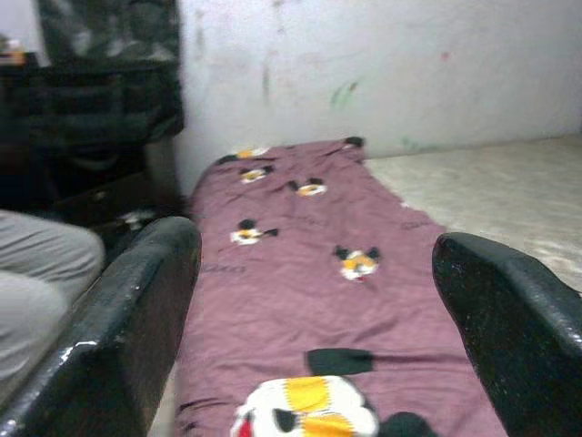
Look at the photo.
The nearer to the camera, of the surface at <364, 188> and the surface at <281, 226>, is the surface at <281, 226>.
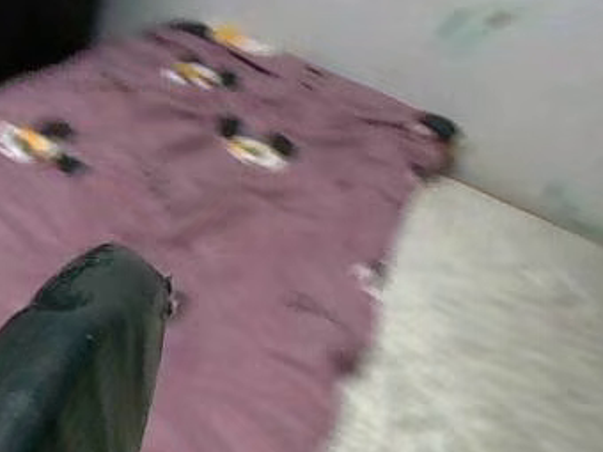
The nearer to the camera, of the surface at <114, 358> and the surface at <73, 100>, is the surface at <114, 358>.
